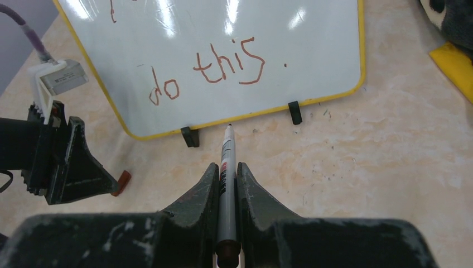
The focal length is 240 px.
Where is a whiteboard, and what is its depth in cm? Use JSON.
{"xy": [202, 63], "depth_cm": 31.2}
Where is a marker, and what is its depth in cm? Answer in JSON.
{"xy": [227, 248], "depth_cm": 8.6}
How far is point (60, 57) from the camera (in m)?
0.576
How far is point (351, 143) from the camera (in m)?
0.315
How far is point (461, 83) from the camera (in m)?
0.298
